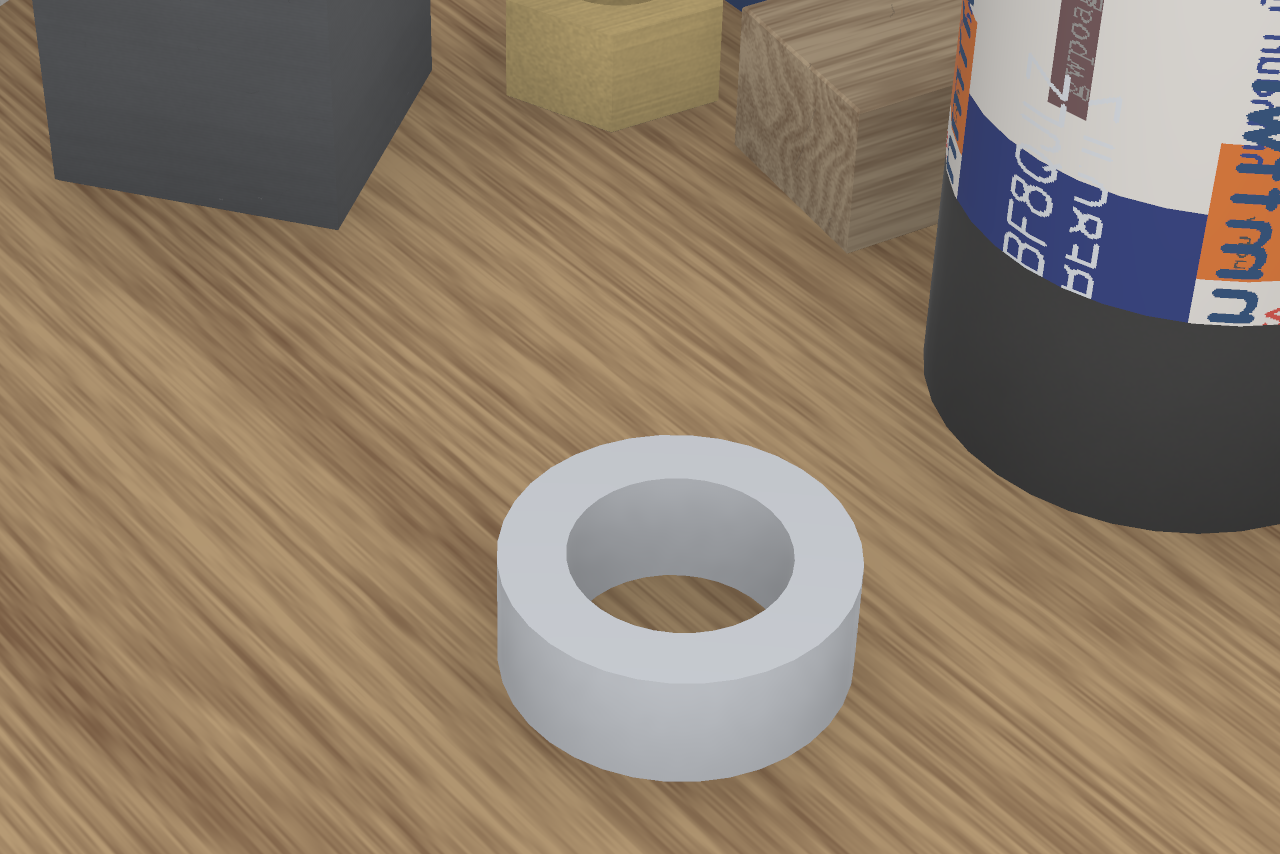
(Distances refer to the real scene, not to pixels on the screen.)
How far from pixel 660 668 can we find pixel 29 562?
0.102m

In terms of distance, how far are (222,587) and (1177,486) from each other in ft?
0.468

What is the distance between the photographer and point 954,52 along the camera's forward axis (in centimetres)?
48.7

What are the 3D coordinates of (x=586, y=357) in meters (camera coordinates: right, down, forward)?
(-0.009, -0.011, 0.469)

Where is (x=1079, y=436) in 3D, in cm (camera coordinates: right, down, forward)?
(6.6, 0.1, 43.4)

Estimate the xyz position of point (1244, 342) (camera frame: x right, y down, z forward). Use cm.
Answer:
(8.7, -1.2, 41.6)

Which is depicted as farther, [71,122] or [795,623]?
[71,122]

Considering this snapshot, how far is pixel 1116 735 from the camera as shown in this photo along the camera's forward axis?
40.7 centimetres

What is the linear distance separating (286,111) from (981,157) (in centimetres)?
12.3

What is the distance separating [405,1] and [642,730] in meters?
0.168

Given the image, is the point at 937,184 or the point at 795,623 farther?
the point at 937,184

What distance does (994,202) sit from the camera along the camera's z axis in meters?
0.424

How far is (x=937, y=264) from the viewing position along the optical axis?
17.82 inches

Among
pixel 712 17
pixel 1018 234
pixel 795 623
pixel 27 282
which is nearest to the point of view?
pixel 795 623

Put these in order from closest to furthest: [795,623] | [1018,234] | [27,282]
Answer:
1. [795,623]
2. [1018,234]
3. [27,282]

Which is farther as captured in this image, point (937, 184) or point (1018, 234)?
point (937, 184)

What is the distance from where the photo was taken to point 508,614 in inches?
15.73

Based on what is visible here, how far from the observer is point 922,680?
0.414 meters

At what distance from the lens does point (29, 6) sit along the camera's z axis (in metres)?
0.545

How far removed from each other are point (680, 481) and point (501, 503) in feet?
0.117

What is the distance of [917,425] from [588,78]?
0.322 ft

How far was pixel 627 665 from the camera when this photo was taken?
388 millimetres

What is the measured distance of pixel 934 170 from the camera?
49.0cm
